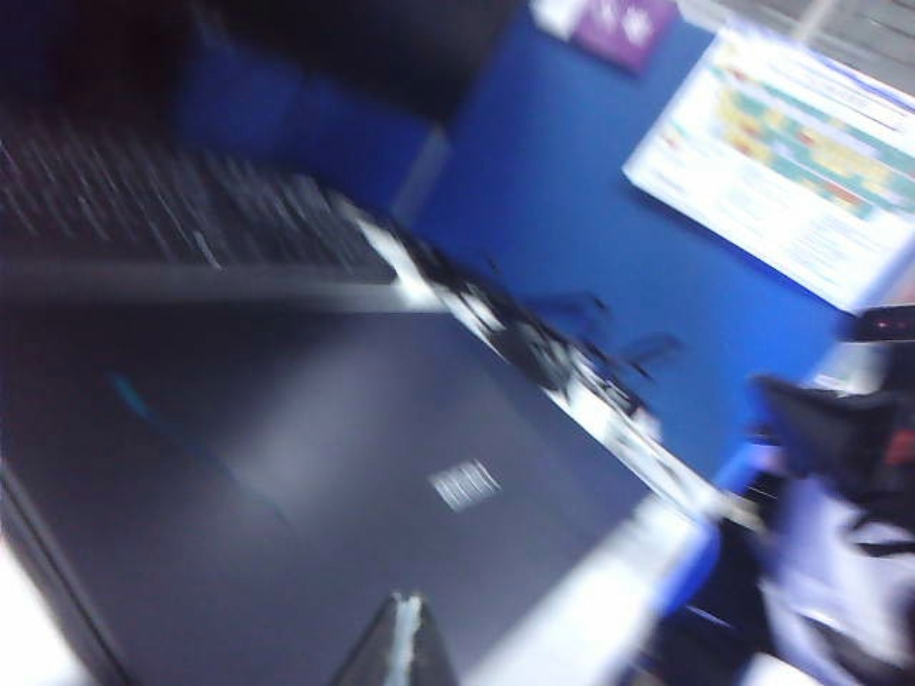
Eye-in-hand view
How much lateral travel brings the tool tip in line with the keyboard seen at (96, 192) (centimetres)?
left by 20.7 centimeters
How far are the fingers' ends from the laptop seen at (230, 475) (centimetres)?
18.1 centimeters
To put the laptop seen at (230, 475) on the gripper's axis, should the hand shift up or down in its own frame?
down
